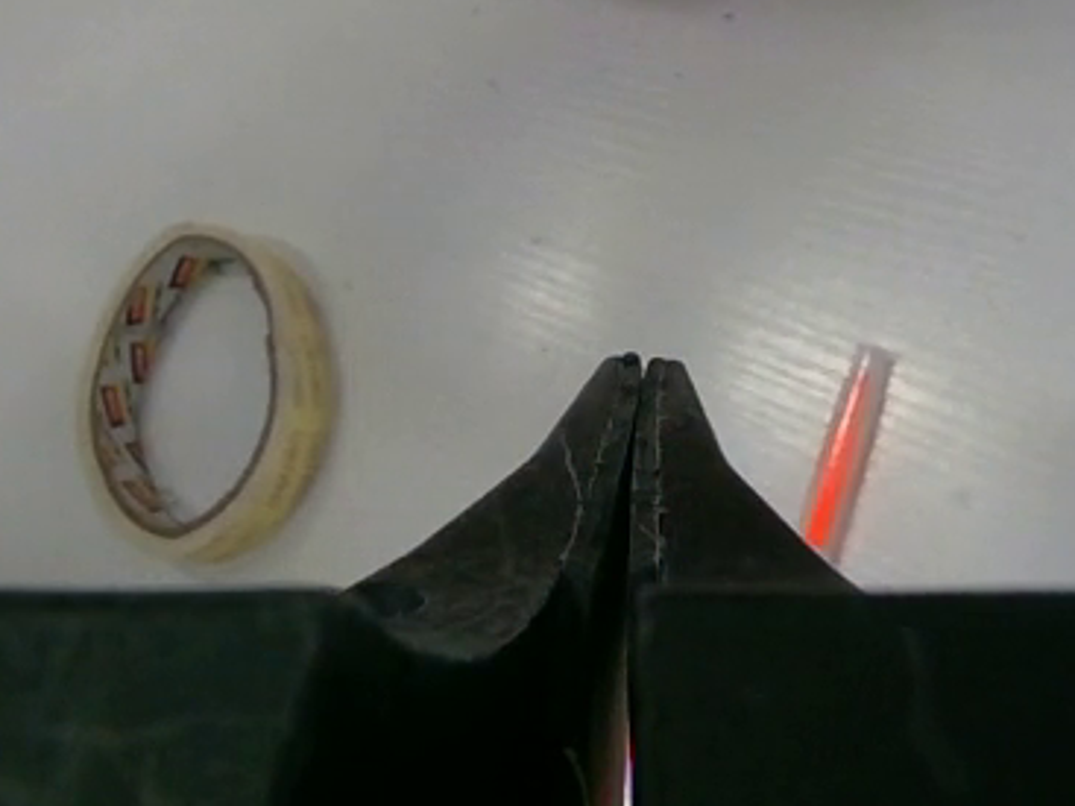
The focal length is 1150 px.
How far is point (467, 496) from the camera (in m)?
0.317
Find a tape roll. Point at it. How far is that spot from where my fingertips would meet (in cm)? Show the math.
Where the fingertips would meet: pixel (641, 389), depth: about 14.9 cm
Tape roll: pixel (194, 253), depth: about 36.7 cm
Forward = object depth - fingertip depth = 36.7 - 14.9 = 21.8 cm
Right of the fingertips: about -15.1 cm
Down from the fingertips: about -1.6 cm
Total distance = sqrt(forward^2 + right^2 + down^2) = sqrt(21.8^2 + (-15.1)^2 + (-1.6)^2) = 26.6 cm
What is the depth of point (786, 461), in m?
0.292
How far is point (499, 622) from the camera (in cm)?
7.0
